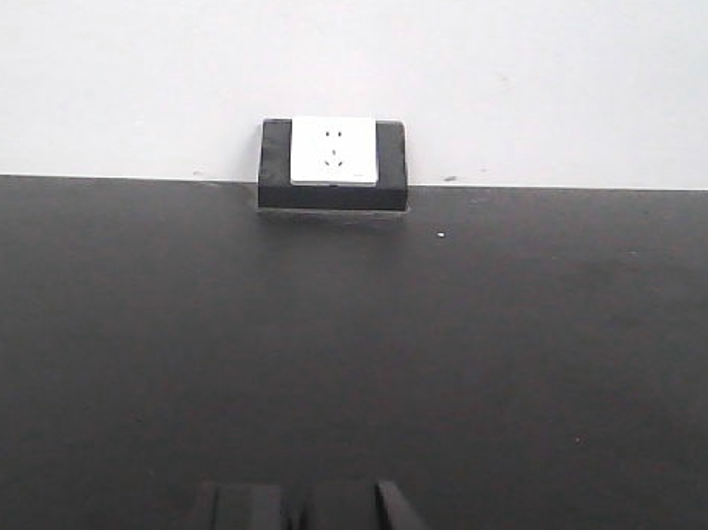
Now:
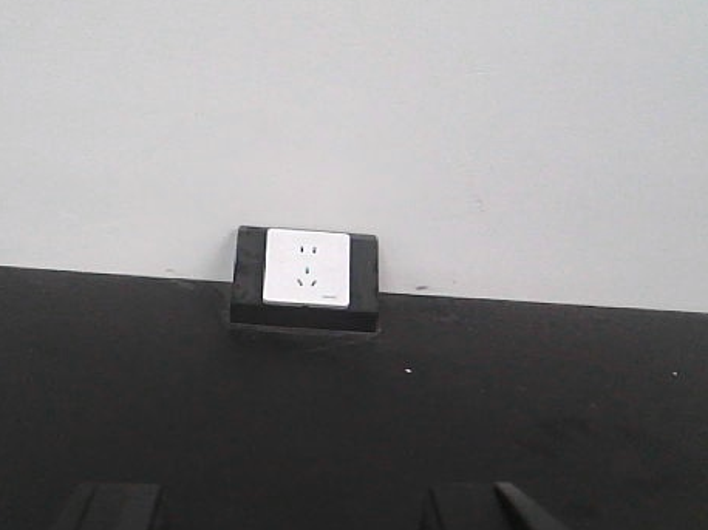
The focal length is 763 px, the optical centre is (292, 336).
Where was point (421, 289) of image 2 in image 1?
[449, 180]
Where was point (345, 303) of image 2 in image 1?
[373, 181]
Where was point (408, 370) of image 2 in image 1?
[441, 233]
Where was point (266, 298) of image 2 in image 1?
[294, 179]
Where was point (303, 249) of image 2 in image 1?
[329, 133]
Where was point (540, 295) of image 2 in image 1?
[570, 181]
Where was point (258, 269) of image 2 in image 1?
[284, 155]
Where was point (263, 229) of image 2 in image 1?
[288, 120]
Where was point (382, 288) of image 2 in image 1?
[410, 176]
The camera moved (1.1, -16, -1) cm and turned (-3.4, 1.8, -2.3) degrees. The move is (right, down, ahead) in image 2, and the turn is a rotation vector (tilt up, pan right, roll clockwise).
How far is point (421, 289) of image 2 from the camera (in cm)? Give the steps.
Same point in image 1: (449, 180)
Lens distortion: small
Corrected for the turn = (449, 180) rotated by (3.4, -1.8, 2.3) degrees = (433, 139)
Parallax in y = 139 − 289 = -150 px
Pixels from centre = 139 − 336 = -197 px
Depth = (focal length × move down − pixels from centre × move ahead) / parallax = (763 × (-16) − (-197) × (-1)) / (-150) = (-12208 − 197) / (-150) = -12405 / (-150) = 82.7 cm
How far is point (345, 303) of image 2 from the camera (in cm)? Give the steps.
Same point in image 1: (373, 181)
Lens distortion: small
Corrected for the turn = (373, 181) rotated by (3.4, -1.8, 2.3) degrees = (357, 137)
Parallax in y = 137 − 303 = -166 px
Pixels from centre = 137 − 336 = -199 px
Depth = (focal length × move down − pixels from centre × move ahead) / parallax = (763 × (-16) − (-199) × (-1)) / (-166) = (-12208 − 199) / (-166) = -12407 / (-166) = 74.7 cm
